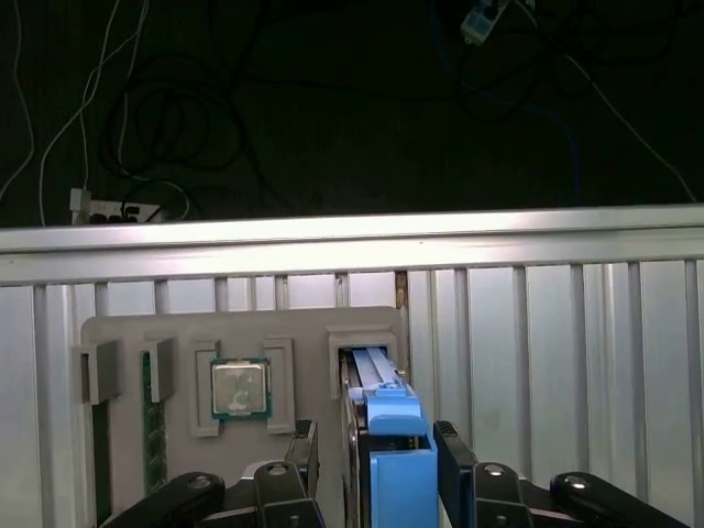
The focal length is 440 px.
how far the spot at [630, 141] from the spot at [402, 424]
In inches, please. No need to be exact. Number only.
Answer:
50
What distance is the disk at pixel [397, 485] from the camera at? In inches, please. No need to be exact. Number only.
Answer:
5
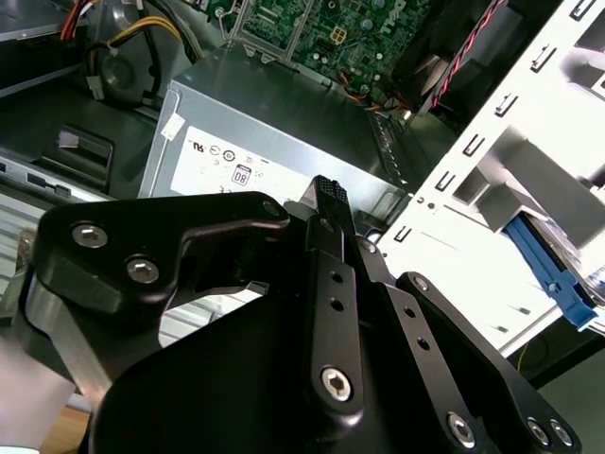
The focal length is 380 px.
how far the disk at pixel [548, 269] from the spot at [599, 387]
In inches, please. No need to be exact. Number only.
Answer:
72
What distance is the disk at pixel [548, 269] from the camera at? In inches, please. No need to be exact. Number only.
Answer:
12
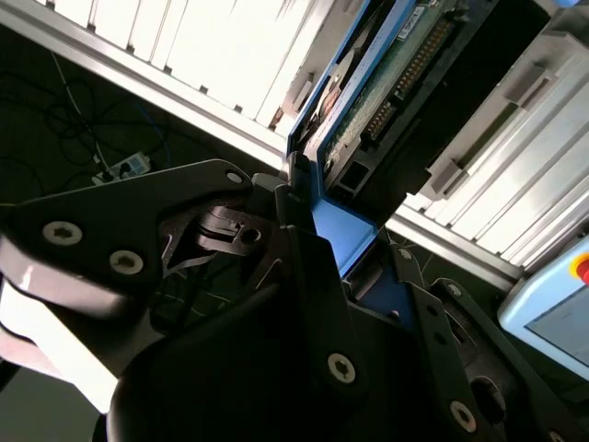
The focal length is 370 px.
how far the disk at pixel [390, 74] from the spot at [482, 171]
In inches, please. No need to be exact. Number only.
Answer:
13
What distance is the hand-held control box at pixel [552, 312] from the camera at? In inches, please. No need to be exact. Number only.
Answer:
18
